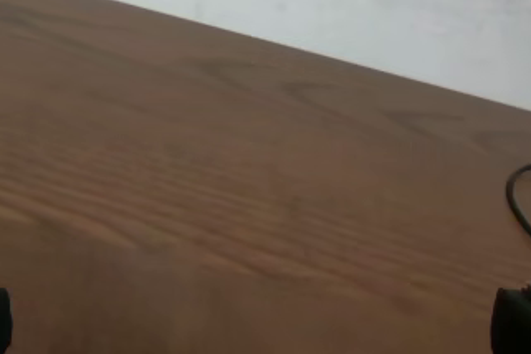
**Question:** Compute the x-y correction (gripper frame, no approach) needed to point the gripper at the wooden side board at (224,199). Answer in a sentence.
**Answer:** To line the gripper up with the wooden side board at (224,199) in its own frame, it should move 0.9 inches left and 5.5 inches down.

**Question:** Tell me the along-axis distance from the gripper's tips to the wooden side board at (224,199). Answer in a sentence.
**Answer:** The approach-axis offset between the TCP and the wooden side board at (224,199) is 9.5 inches.

